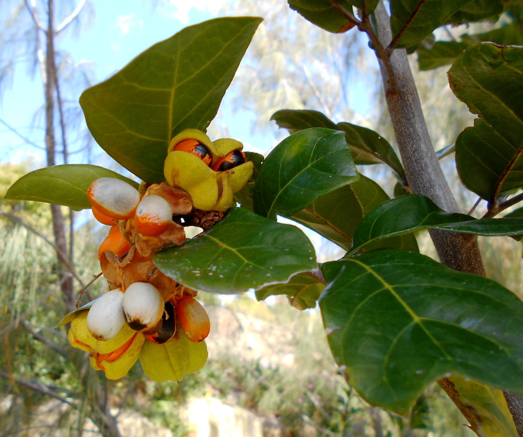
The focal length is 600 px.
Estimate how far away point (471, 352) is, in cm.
11.2
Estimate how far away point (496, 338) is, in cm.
11.6
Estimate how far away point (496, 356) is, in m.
0.112
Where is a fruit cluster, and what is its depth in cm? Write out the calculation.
Location: (133, 269)
Opposite edges: (116, 378), (198, 131)
Apparent span = sqrt((198 - 116)**2 + (378 - 131)**2) = 260 px
Real span ~ 6.2 cm
Depth = focal length * real span / apparent span = 600 * 6.2 / 260 = 14.3 cm
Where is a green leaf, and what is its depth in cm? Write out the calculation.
Location: (166, 93)
Opposite edges: (103, 148), (260, 18)
Apparent span = sqrt((260 - 103)**2 + (148 - 18)**2) = 204 px
Real span ~ 4.6 cm
Depth = focal length * real span / apparent span = 600 * 4.6 / 204 = 13.5 cm
